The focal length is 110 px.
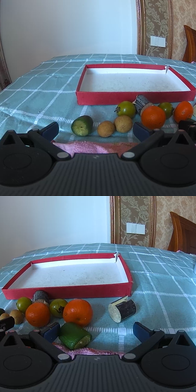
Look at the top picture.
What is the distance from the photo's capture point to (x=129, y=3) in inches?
26.00

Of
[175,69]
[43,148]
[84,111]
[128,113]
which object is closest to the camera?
[43,148]

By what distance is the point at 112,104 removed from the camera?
0.236 m

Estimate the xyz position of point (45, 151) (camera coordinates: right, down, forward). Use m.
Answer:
(-0.036, 0.037, 0.065)

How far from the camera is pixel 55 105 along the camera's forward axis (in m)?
0.240

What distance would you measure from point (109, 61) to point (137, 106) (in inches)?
14.92

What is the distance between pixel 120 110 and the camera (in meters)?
0.186

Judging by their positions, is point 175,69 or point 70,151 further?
point 175,69

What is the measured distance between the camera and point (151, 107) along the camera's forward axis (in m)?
0.172

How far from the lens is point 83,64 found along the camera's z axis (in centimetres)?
49.1

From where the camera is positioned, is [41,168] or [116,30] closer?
[41,168]

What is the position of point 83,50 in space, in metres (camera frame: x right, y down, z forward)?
(-0.114, -0.385, 0.850)

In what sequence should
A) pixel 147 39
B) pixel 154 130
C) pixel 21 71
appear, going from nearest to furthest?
1. pixel 154 130
2. pixel 147 39
3. pixel 21 71

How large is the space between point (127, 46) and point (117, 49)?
0.094 m

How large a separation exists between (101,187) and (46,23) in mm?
992

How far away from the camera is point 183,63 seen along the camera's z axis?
534 millimetres

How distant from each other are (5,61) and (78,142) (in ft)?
3.691

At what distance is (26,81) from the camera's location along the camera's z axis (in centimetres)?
37.4

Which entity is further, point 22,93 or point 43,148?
point 22,93

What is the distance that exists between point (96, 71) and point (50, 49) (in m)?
0.650

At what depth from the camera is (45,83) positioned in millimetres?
340

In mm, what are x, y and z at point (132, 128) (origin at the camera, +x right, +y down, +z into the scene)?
(58, 52, 179)

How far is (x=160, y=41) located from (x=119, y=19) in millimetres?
404
